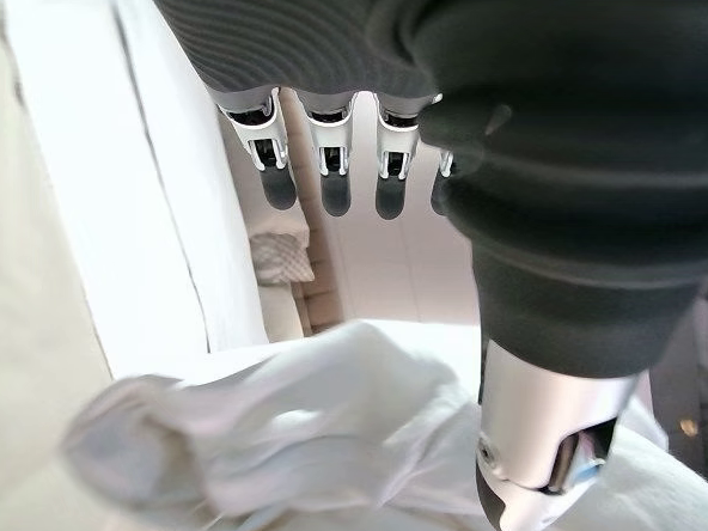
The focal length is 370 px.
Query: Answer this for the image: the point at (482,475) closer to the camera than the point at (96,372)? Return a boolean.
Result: True
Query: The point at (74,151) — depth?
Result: Approx. 59.2 cm.
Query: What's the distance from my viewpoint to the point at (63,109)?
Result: Approx. 59.0 cm.
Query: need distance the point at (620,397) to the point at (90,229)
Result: Approx. 70.5 cm.
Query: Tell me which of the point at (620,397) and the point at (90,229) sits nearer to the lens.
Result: The point at (620,397).
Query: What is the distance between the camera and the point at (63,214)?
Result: Approx. 53.9 cm.
